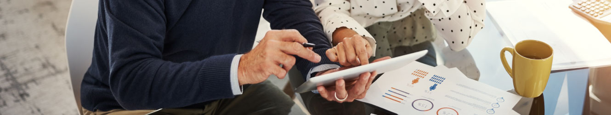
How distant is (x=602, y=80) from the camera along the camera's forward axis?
3.67 ft

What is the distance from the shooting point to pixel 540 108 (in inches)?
40.4

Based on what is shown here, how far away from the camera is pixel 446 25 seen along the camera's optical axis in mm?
1312

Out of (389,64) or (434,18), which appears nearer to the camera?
(389,64)

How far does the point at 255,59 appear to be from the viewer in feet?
3.21

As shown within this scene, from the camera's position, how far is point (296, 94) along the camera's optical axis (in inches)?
46.4

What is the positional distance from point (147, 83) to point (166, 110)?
0.72 ft

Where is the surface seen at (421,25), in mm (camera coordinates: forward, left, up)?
(1371, -335, 94)

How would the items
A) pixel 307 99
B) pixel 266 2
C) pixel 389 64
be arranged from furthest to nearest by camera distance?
1. pixel 266 2
2. pixel 307 99
3. pixel 389 64

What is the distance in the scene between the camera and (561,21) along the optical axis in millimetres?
1330

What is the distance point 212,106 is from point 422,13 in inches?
26.3

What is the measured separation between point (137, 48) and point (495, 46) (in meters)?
0.92

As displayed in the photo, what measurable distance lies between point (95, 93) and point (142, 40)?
0.92 ft

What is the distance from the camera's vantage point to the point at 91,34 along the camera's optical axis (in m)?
1.11

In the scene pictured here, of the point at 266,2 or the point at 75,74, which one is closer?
the point at 75,74

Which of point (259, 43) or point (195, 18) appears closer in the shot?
point (259, 43)

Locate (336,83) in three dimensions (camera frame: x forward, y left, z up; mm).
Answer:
(1026, -68, -57)

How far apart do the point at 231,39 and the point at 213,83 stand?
1.33 ft

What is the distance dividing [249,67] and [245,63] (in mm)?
18

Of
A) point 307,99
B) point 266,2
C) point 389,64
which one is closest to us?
point 389,64

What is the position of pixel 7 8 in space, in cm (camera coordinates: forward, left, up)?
(172, 109, 18)

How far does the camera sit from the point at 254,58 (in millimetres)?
979

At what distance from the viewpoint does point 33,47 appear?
191cm
